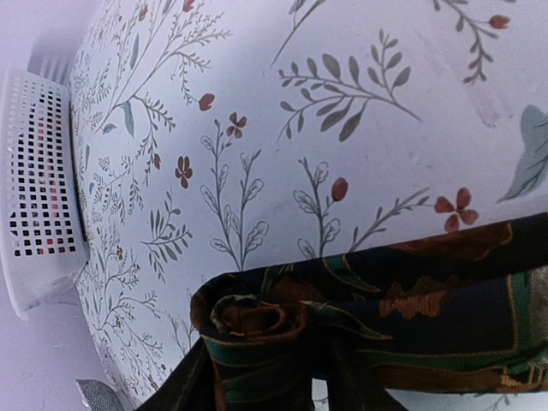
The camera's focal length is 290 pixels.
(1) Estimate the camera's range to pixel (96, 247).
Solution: Maybe 11.0 in.
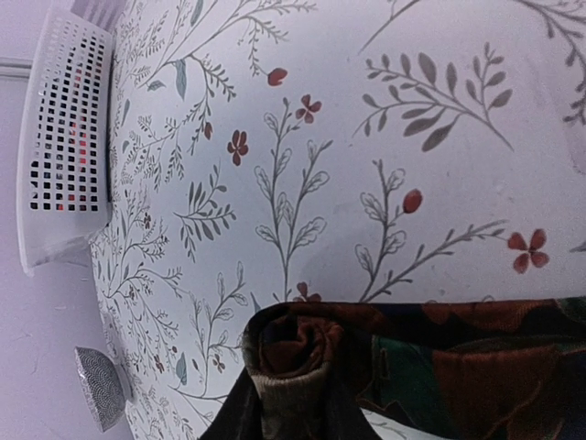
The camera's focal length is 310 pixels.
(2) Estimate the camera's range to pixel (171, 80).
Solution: Maybe 8.0 in.
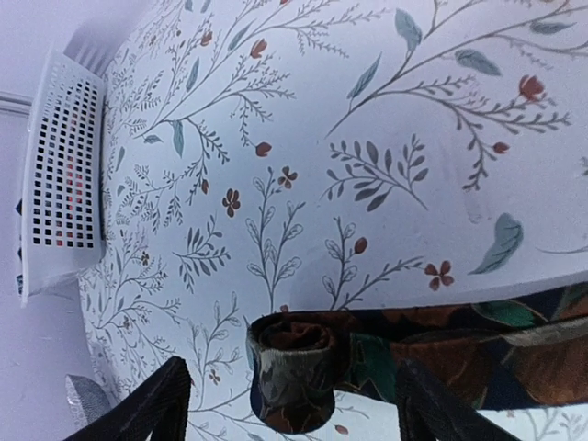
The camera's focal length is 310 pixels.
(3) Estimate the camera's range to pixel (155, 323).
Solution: Maybe 9.9 in.
